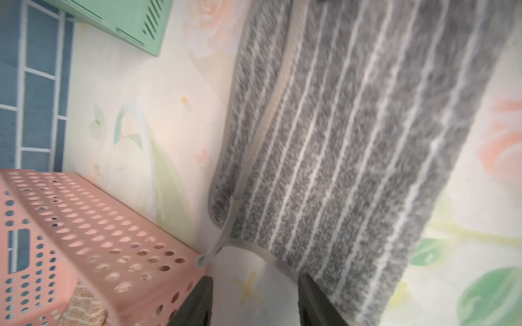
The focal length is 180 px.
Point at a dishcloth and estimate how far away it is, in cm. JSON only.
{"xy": [353, 141], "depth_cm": 10.9}
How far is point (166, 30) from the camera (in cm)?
19.1
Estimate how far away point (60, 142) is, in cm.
33.1
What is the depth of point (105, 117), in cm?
26.0
